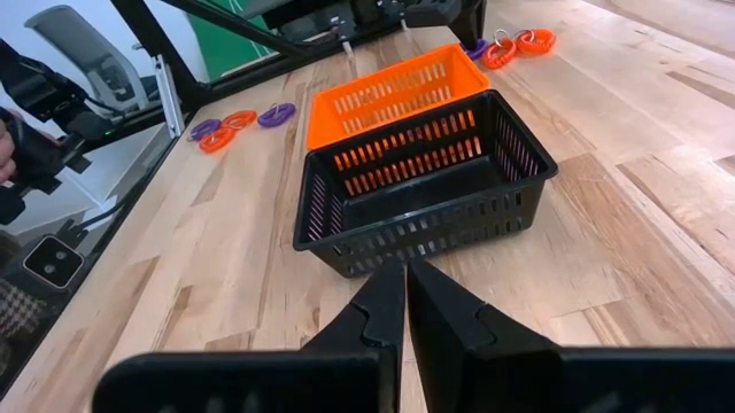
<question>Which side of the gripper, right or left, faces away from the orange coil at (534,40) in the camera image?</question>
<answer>left</answer>
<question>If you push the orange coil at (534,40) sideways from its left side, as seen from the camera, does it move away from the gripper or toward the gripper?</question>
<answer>away from the gripper</answer>
